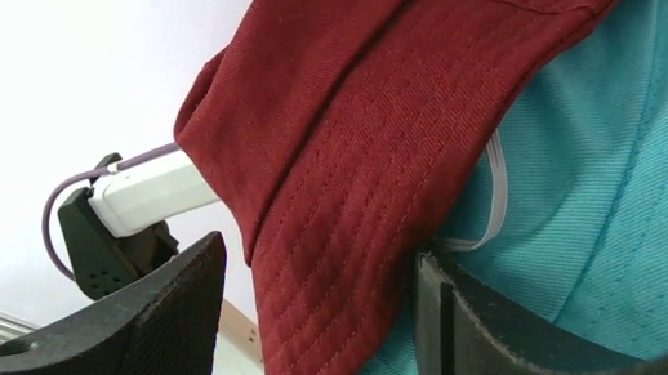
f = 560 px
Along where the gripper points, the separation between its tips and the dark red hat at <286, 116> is 34 millimeters.
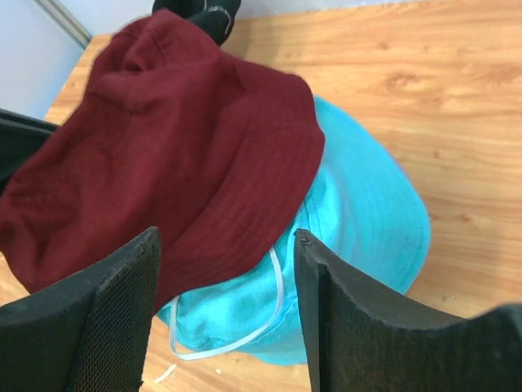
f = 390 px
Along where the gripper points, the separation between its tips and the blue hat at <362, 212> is 75 millimeters.
